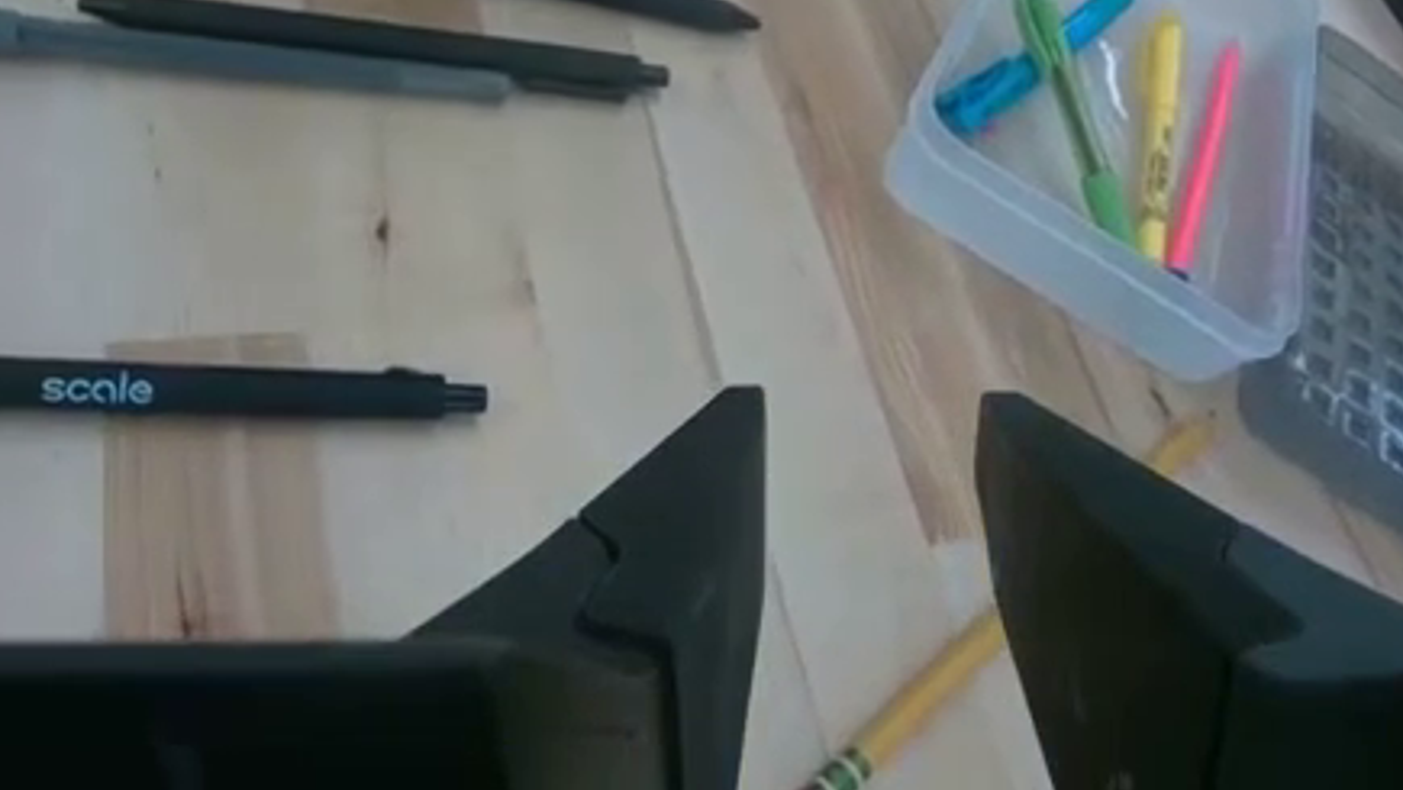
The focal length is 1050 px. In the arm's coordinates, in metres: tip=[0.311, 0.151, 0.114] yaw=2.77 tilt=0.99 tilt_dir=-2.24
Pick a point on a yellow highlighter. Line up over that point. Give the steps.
Yellow highlighter: at (1165, 37)
Where the gripper would land: (559, 659)
Offset right in the image: about 0.214 m
Offset up in the image: about 0.252 m
Image right, in the arm's axes = (cos(yaw), sin(yaw)) = (cos(2.77), sin(2.77)) = (-0.932, 0.363)
Image up, in the arm's axes = (-sin(yaw), cos(yaw)) = (-0.363, -0.932)
Move = offset right * image right + offset up * image up = 0.214 * (-0.932, 0.363) + 0.252 * (-0.363, -0.932) = (-0.291, -0.157) m
New position = tip + move = (0.311, 0.151) + (-0.291, -0.157) = (0.020, -0.006) m
Distance to move = sqrt((-0.291)^2 + (-0.157)^2) = 0.331 m
Lined up before moving (within 0.02 m)? 0.331 >= 0.02, so no
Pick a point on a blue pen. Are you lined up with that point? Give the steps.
Blue pen: at (991, 91)
Where the gripper would land: (559, 659)
Offset right in the image: about 0.121 m
Offset up in the image: about 0.186 m
Image right, in the arm's axes = (cos(yaw), sin(yaw)) = (cos(2.77), sin(2.77)) = (-0.932, 0.363)
Image up, in the arm's axes = (-sin(yaw), cos(yaw)) = (-0.363, -0.932)
Move = offset right * image right + offset up * image up = 0.121 * (-0.932, 0.363) + 0.186 * (-0.363, -0.932) = (-0.180, -0.129) m
New position = tip + move = (0.311, 0.151) + (-0.180, -0.129) = (0.131, 0.022) m
Distance to move = sqrt((-0.180)^2 + (-0.129)^2) = 0.221 m
Lined up (within 0.02 m)? 0.221 >= 0.02, so no
